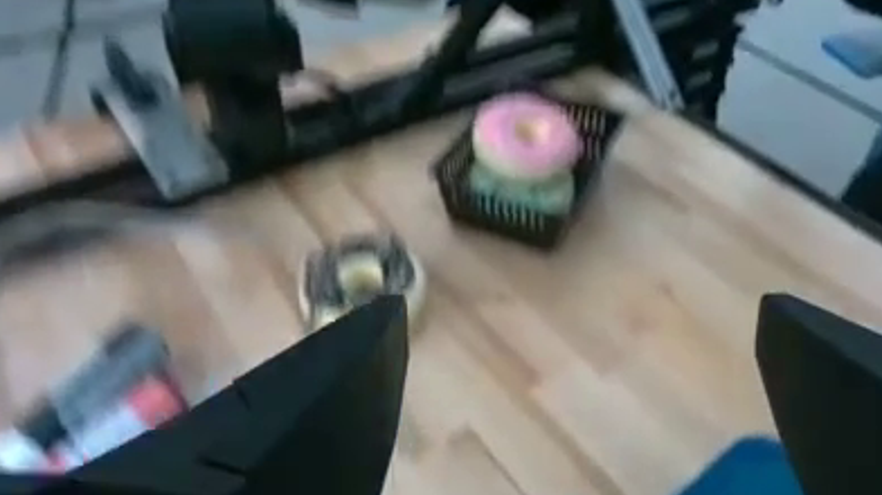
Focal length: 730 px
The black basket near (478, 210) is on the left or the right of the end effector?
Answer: Left.
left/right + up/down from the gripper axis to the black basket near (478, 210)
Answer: Left 4.4 cm, down 14.3 cm.
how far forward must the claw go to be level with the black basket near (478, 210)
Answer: Approximately 41.2 cm.
